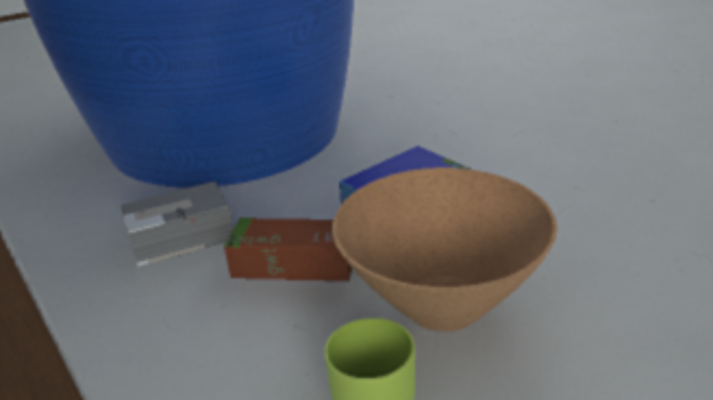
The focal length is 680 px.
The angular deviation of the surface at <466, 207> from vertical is 31 degrees.
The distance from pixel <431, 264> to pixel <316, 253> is 7.0 centimetres.
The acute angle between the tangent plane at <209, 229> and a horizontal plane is 90 degrees.
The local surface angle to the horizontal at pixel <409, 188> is 64 degrees.
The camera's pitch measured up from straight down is 59 degrees.
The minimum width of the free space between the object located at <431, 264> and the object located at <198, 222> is 10.3 centimetres.
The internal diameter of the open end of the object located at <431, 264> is 11.5 centimetres.
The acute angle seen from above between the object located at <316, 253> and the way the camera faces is 79 degrees.
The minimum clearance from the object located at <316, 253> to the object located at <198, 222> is 1.4 centimetres.
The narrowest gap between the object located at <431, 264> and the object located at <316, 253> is 1.9 centimetres.
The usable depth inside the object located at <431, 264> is 5.4 centimetres.
